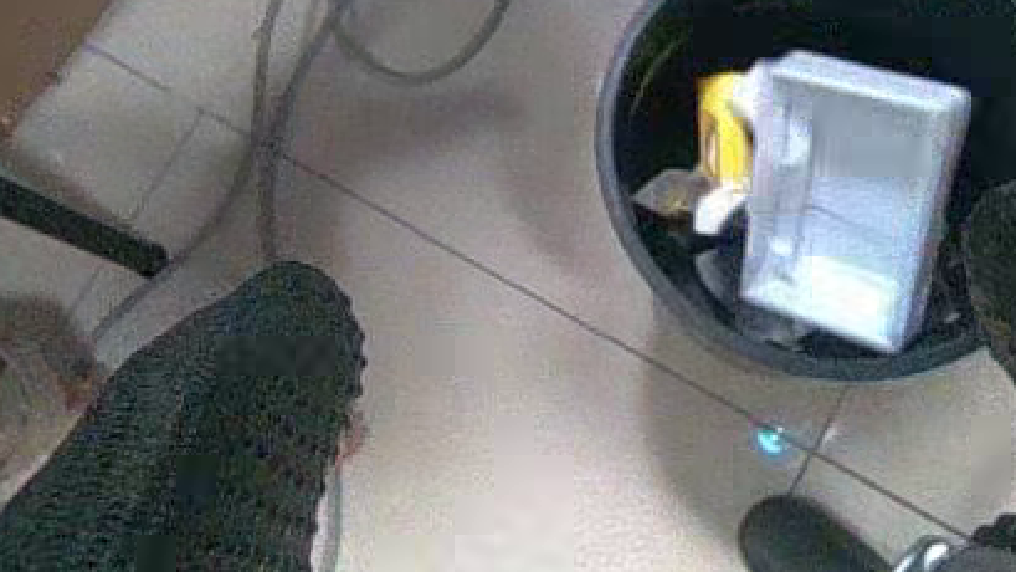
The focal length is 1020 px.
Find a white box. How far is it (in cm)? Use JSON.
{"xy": [848, 205], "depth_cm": 55.2}
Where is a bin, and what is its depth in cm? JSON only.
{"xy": [654, 55], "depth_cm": 55.7}
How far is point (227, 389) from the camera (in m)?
0.076
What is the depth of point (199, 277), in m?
0.765
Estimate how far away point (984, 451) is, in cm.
68.2
